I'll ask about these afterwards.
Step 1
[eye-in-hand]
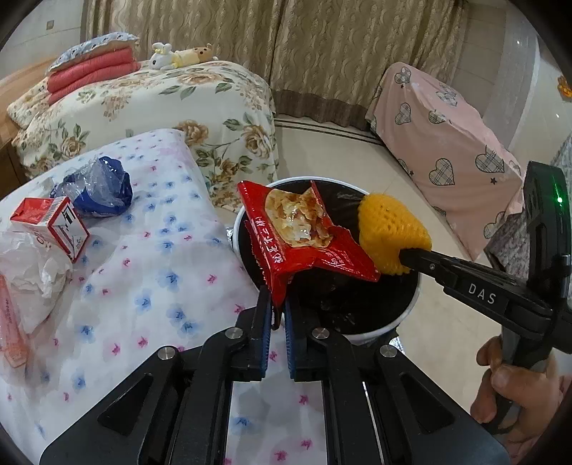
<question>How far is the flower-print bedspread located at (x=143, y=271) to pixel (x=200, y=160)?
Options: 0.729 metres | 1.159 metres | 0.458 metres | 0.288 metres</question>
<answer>0.729 metres</answer>
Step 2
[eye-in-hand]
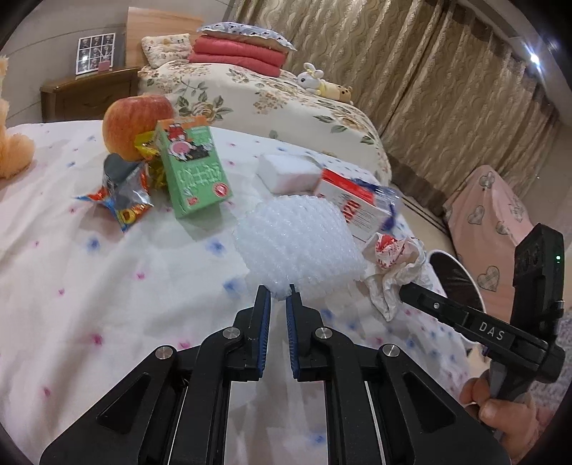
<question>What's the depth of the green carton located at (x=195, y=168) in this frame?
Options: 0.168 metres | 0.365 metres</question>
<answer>0.168 metres</answer>
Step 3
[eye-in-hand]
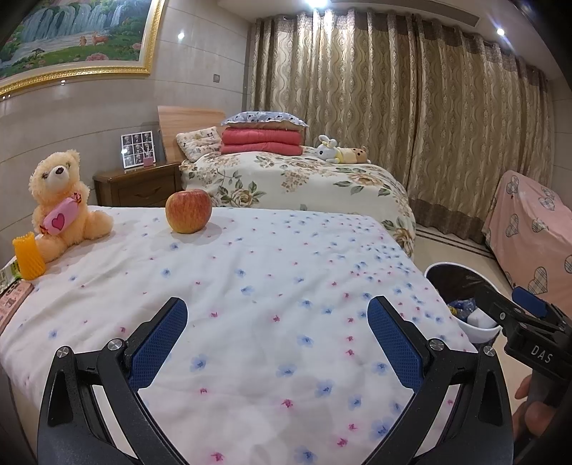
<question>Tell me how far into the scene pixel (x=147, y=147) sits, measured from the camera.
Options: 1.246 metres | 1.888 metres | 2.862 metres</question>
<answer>1.246 metres</answer>
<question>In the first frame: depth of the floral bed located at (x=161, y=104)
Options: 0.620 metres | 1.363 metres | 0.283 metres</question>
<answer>0.620 metres</answer>
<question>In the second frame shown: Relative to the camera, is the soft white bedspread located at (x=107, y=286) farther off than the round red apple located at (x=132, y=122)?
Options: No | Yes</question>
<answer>No</answer>
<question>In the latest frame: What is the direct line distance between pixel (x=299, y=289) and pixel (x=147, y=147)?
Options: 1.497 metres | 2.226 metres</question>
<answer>1.497 metres</answer>
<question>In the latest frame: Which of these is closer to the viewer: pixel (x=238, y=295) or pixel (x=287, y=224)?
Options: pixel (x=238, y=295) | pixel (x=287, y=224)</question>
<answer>pixel (x=238, y=295)</answer>
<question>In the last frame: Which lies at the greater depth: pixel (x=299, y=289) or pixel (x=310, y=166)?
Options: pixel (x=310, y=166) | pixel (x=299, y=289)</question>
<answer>pixel (x=310, y=166)</answer>
